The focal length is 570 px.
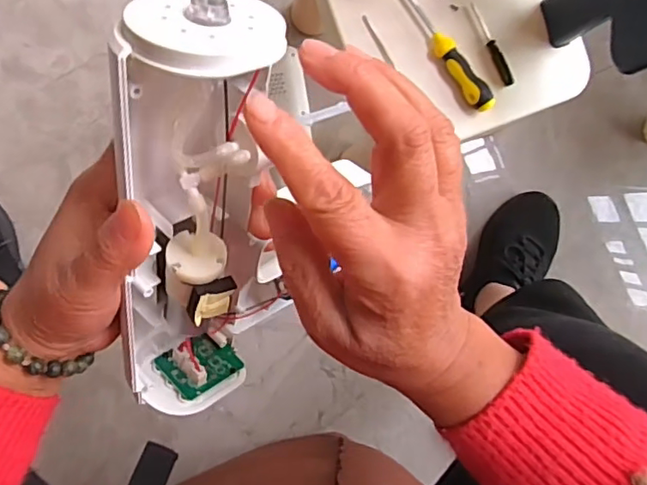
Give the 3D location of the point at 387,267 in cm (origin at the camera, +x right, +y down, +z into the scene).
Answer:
(2.3, 0.9, 20.6)

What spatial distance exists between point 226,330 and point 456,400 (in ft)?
0.486

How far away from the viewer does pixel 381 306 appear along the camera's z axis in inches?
8.32

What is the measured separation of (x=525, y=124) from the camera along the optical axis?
2.660ft

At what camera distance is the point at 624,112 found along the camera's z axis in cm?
81.0

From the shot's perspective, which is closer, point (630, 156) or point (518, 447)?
point (518, 447)

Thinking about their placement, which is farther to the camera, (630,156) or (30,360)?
(630,156)

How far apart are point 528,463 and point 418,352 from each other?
80mm

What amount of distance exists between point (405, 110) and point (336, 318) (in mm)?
85

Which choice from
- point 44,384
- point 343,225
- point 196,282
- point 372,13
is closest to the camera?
point 343,225

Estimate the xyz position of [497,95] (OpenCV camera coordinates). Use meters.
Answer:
(0.171, -0.145, 0.558)

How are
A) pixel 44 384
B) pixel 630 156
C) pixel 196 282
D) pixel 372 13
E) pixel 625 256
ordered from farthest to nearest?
pixel 625 256, pixel 630 156, pixel 372 13, pixel 44 384, pixel 196 282

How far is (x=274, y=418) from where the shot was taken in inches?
31.08

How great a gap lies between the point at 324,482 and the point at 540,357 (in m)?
0.413

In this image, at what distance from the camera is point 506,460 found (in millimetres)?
261

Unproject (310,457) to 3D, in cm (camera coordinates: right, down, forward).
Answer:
(-1.6, 25.4, 67.2)

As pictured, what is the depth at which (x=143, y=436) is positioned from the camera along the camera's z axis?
2.527 ft

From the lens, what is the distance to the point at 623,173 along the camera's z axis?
84.2 cm

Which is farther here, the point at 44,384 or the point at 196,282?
the point at 44,384

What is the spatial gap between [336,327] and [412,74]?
0.388 meters

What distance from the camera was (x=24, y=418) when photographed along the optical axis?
271 millimetres

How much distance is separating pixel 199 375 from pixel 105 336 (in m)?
0.059

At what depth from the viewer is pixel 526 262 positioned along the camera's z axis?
730 mm
